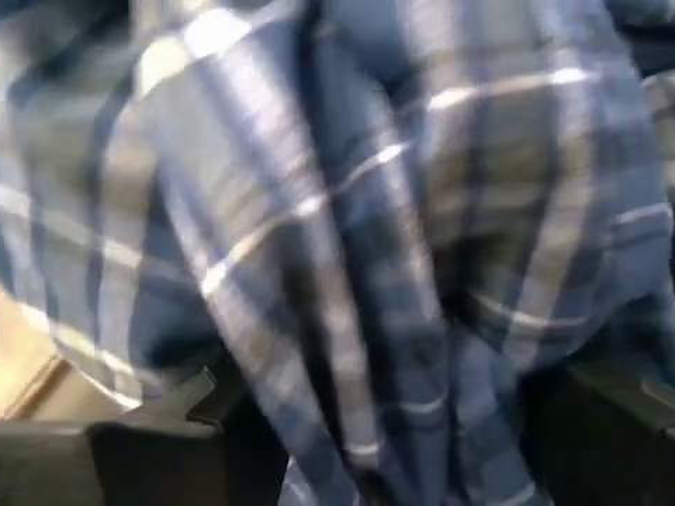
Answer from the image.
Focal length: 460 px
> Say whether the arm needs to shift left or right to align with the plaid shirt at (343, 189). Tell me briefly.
Left for the plaid shirt at (343, 189).
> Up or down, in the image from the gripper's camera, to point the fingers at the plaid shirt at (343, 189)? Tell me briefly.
Up.
